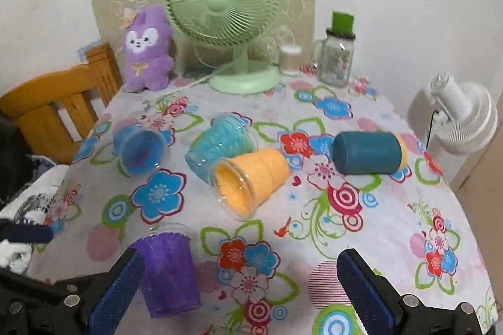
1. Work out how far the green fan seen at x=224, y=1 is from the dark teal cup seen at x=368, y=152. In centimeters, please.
32.7
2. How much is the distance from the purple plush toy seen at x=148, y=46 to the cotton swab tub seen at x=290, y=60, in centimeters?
34.7
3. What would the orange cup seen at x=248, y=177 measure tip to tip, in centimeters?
9.5
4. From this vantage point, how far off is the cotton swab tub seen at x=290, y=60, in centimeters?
51.0
